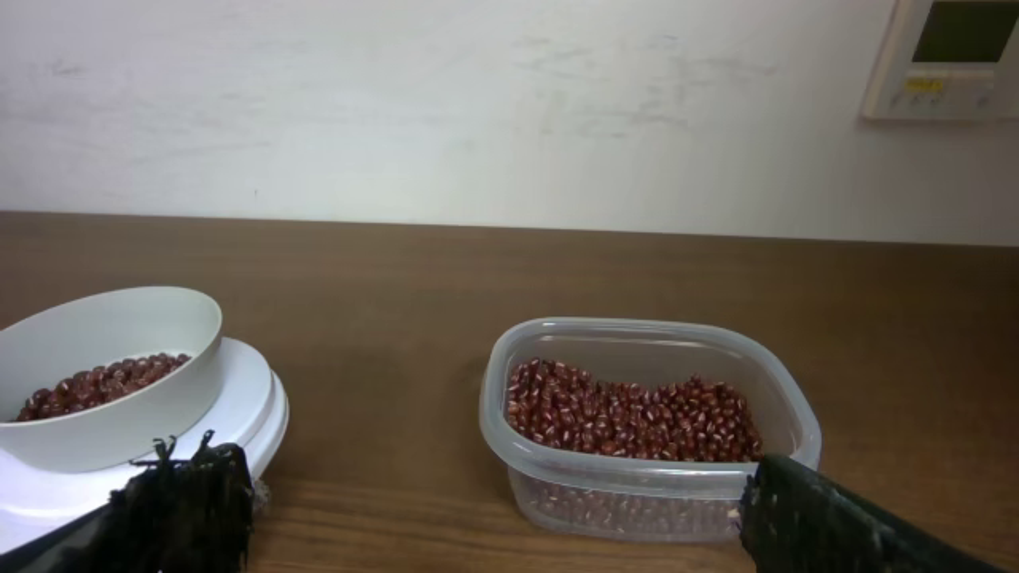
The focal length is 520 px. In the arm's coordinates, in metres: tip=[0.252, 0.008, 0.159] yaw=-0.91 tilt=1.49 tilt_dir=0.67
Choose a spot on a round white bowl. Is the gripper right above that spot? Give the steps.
Round white bowl: pixel (118, 325)
Going straight down, the gripper lands: below the image
Offset right in the image ≈ -0.244 m
Offset up in the image ≈ 0.198 m
Image right, in the arm's axes = (cos(yaw), sin(yaw)) = (cos(-0.91), sin(-0.91)) = (0.614, -0.790)
Image up, in the arm's axes = (-sin(yaw), cos(yaw)) = (0.790, 0.614)
Move = offset right × image right + offset up × image up = -0.244 × (0.614, -0.790) + 0.198 × (0.790, 0.614) = (0.007, 0.314) m
Goal = tip + move = (0.252, 0.008) + (0.007, 0.314) = (0.259, 0.322) m
Distance to move = √(0.007² + 0.314²) = 0.314 m
Lined up (within 0.02 m)? 0.314 ≥ 0.02, so no
